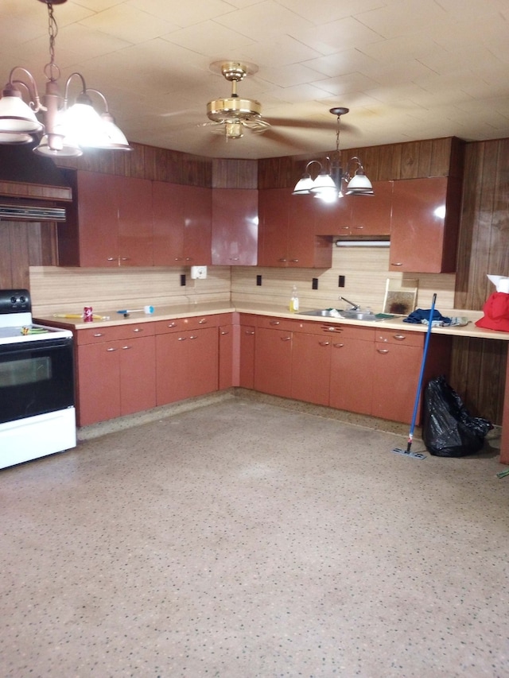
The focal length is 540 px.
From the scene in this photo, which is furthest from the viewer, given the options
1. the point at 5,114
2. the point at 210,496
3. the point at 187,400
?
the point at 187,400

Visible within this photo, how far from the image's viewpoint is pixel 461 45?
2.53 m

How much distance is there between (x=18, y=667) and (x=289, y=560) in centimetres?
127

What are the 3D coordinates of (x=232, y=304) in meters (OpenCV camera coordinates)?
(-0.24, -0.38, 5.84)

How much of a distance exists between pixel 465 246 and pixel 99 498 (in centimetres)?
353

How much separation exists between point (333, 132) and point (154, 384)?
2.60 m

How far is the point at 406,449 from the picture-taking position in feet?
13.7

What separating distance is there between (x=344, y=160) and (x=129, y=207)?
2024 millimetres

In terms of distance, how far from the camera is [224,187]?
18.4ft

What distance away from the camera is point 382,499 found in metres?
3.35

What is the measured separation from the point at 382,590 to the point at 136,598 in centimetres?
111

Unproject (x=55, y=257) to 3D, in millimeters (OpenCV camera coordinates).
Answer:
(-1681, -684, 4539)

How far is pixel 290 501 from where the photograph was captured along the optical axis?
10.9 ft

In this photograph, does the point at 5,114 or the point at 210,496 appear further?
the point at 210,496

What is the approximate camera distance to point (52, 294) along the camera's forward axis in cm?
459

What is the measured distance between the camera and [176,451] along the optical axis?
4.10 metres

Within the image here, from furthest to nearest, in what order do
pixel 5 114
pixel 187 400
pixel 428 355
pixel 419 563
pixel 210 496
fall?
pixel 187 400
pixel 428 355
pixel 210 496
pixel 419 563
pixel 5 114

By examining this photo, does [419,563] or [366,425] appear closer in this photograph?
[419,563]

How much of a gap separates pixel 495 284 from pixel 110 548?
10.6ft

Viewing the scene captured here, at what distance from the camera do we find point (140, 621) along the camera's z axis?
2232 millimetres

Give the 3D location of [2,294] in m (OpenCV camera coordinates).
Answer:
(-1.92, -0.34, 4.11)

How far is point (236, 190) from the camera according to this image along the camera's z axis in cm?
560

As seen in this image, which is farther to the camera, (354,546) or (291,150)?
(291,150)
